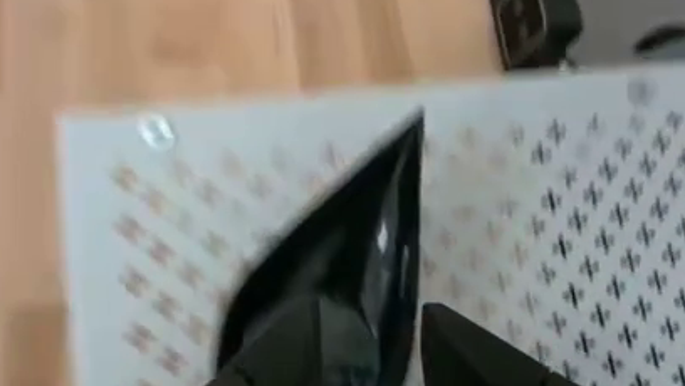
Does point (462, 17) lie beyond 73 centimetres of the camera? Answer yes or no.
no
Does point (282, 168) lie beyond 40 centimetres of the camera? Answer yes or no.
no
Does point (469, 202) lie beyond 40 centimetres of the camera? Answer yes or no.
no
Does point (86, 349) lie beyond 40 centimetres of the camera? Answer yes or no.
no
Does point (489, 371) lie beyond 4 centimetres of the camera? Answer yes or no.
yes
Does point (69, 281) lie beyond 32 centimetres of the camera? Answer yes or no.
no
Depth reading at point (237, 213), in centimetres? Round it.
The image puts point (237, 213) at a depth of 17 centimetres.
